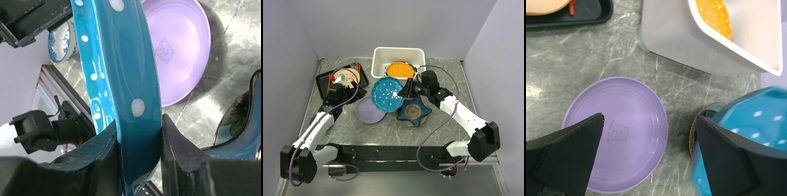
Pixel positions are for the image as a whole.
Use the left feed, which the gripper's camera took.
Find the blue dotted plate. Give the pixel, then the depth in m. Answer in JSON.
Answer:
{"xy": [108, 40], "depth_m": 0.093}

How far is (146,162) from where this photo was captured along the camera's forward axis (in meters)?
0.12

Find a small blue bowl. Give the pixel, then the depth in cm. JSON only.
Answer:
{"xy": [57, 46], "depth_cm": 62.1}

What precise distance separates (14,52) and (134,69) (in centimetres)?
70.9

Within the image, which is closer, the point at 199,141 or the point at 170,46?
the point at 199,141

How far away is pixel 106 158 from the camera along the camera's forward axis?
82mm

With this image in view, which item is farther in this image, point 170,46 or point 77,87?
point 77,87

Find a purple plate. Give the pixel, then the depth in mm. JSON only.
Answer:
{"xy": [178, 40], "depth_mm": 377}

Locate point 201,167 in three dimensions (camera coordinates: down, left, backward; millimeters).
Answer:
(12, -12, -37)

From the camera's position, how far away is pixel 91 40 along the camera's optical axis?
225 mm

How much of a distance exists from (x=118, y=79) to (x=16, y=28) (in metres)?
0.22

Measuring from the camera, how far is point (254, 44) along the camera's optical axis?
28.9 cm

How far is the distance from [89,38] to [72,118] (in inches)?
16.75

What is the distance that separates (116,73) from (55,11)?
0.21 meters

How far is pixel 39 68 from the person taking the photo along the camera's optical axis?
30.86 inches

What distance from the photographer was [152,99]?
0.11 m

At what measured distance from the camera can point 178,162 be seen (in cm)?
6.7

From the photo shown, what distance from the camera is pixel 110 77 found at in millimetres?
95

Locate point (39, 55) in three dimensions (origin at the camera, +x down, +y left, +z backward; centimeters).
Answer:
(-14.0, 29.4, -75.4)

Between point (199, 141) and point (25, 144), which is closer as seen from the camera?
point (199, 141)
